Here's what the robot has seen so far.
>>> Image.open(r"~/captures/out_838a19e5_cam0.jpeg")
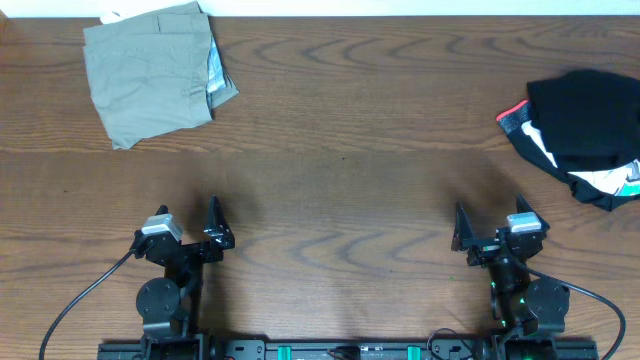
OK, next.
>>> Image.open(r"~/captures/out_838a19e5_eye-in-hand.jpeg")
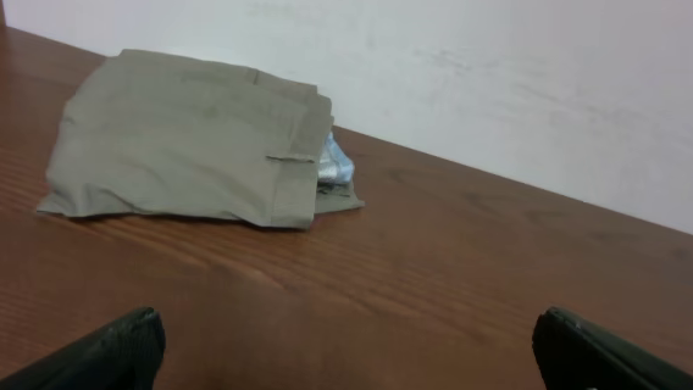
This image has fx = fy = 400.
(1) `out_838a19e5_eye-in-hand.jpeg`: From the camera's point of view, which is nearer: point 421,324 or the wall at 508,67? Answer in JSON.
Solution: {"result": "point 421,324"}
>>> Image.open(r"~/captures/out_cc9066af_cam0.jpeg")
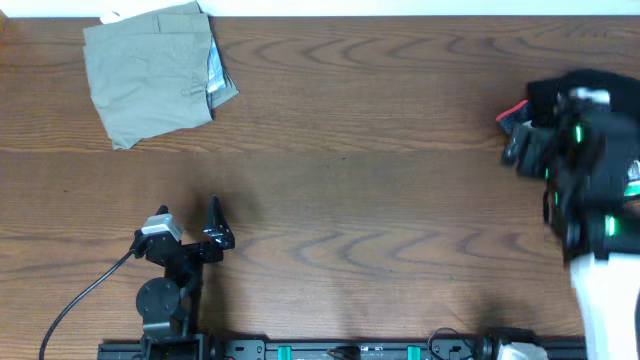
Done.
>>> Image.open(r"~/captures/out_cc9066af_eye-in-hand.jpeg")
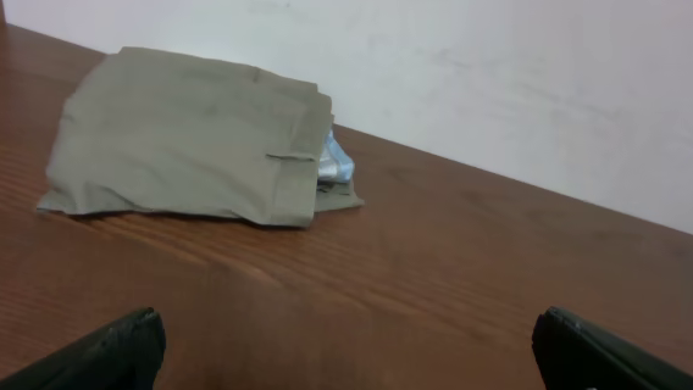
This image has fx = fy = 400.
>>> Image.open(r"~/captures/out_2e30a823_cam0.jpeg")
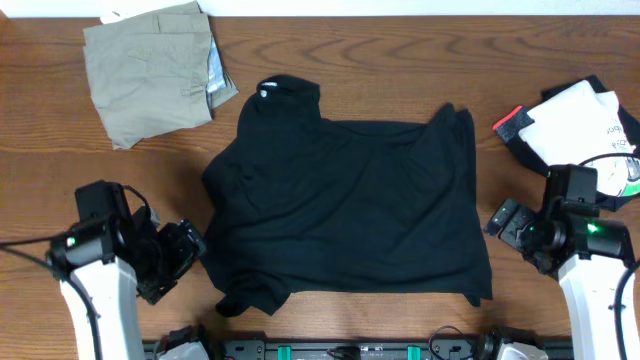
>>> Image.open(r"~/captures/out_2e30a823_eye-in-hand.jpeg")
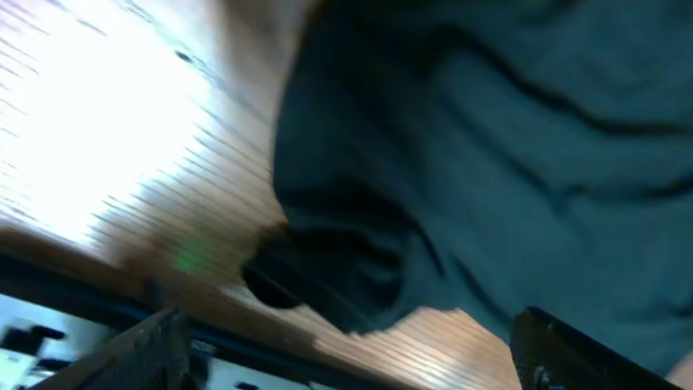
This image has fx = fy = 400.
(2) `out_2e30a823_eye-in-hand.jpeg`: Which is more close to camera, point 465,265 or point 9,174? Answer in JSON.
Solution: {"result": "point 9,174"}
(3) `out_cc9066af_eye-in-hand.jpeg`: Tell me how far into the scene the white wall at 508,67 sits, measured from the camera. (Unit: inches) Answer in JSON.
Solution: {"result_in": 21.8}
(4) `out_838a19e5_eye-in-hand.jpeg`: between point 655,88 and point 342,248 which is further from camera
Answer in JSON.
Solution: {"result": "point 655,88"}
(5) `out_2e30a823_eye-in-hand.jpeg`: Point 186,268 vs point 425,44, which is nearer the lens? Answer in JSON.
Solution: {"result": "point 425,44"}
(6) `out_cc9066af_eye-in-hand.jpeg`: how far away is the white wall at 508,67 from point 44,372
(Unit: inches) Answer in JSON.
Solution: {"result_in": 23.6}
